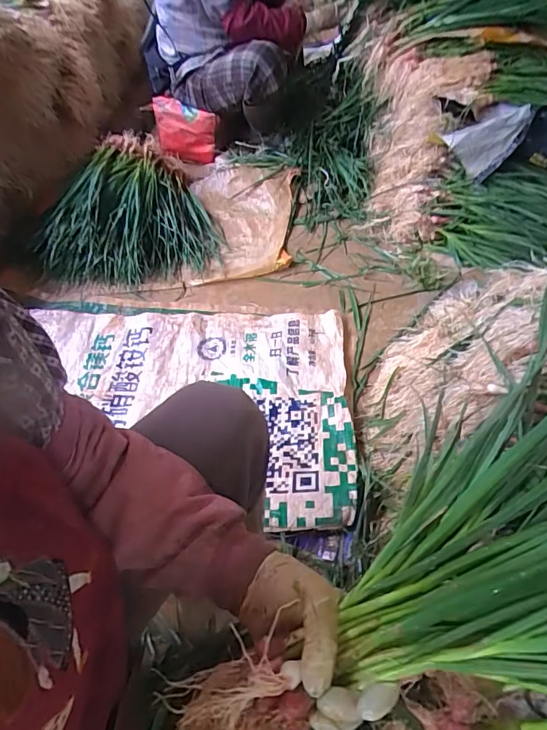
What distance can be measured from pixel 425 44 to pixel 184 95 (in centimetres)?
81.9

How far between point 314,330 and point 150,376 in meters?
0.399

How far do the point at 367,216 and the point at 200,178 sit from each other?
0.741 metres

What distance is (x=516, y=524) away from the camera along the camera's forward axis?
35.6cm

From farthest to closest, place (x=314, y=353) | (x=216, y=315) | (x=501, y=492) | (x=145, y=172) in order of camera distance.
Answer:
(x=145, y=172)
(x=216, y=315)
(x=314, y=353)
(x=501, y=492)

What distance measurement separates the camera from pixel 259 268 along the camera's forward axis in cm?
123.7

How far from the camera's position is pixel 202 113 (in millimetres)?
1493

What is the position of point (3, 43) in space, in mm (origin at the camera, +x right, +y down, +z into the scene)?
(-787, -937, 1285)

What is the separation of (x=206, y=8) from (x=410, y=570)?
61.50 inches

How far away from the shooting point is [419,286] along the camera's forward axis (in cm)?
114.6

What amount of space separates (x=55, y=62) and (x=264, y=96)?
2.474 ft

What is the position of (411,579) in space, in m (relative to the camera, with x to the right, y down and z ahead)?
(0.101, 0.158, 0.324)

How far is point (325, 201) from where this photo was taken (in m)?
1.372

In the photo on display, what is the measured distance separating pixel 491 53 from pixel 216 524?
125.6 cm

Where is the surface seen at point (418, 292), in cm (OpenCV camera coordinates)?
(37.4, -18.6, 113.6)

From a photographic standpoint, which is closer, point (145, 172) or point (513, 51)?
point (513, 51)

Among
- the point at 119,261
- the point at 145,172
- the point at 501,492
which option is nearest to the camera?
the point at 501,492

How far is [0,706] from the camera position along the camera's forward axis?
0.177 metres

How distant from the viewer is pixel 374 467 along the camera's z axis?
2.748 feet

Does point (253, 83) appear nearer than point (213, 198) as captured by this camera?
Yes

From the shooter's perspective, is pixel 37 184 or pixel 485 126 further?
pixel 37 184

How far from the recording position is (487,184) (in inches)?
45.09

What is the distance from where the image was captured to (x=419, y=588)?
1.049ft
